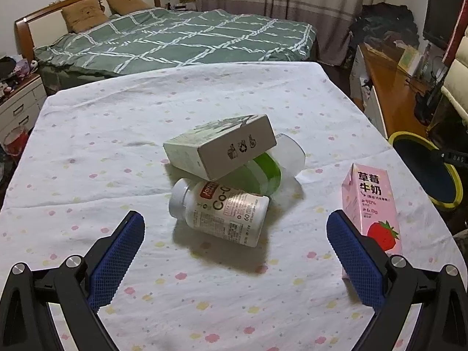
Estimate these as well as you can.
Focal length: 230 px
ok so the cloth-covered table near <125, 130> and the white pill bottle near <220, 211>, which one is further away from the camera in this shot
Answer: cloth-covered table
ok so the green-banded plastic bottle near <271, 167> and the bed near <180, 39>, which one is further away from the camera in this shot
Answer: bed
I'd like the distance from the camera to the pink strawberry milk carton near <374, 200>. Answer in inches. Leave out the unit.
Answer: 7.5
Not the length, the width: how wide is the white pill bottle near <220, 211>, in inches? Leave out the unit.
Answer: 1.8
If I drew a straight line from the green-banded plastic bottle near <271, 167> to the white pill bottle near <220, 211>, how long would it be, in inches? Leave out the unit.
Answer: 2.7
